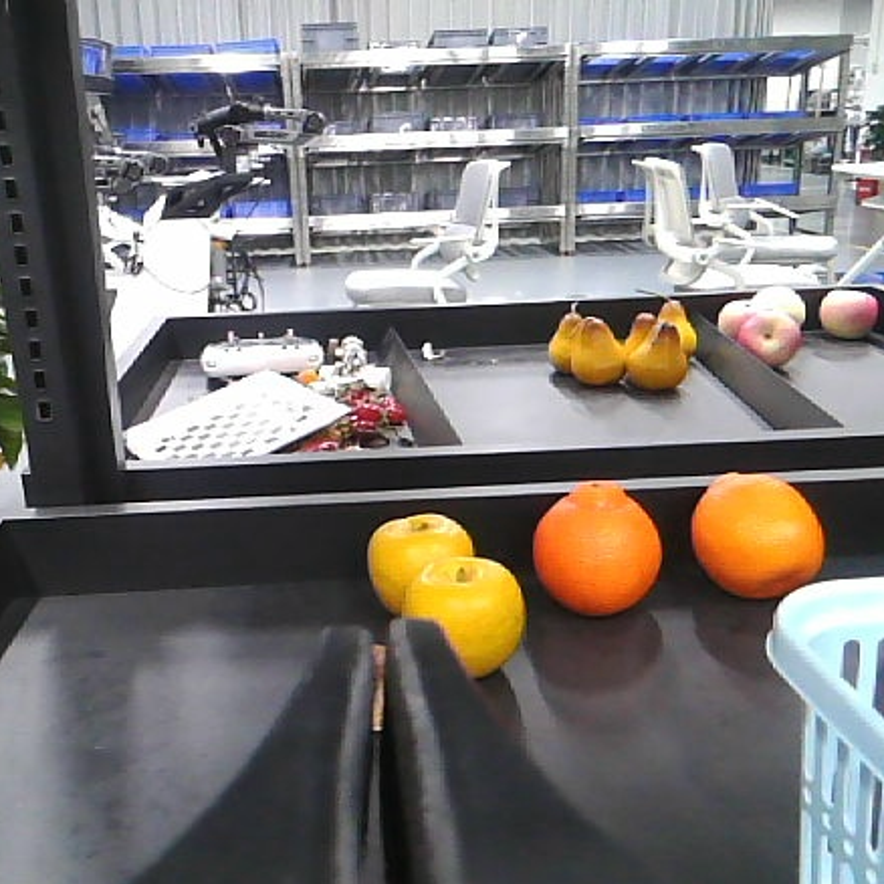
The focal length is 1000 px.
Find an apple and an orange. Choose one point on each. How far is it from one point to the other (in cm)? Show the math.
Apple: at (848, 311), depth ≈ 148.7 cm
Orange: at (596, 543), depth ≈ 71.0 cm
Offset in the image plane ≈ 59.9 cm
Depth offset = 148.7 - 71.0 = 77.7 cm
Straight-line distance = √(offset in the image plane² + depth offset²) = √(59.9² + 77.7²) = 98.1 cm
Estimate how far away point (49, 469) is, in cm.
79.6
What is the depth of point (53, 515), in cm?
78.3
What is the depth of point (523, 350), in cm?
152.2
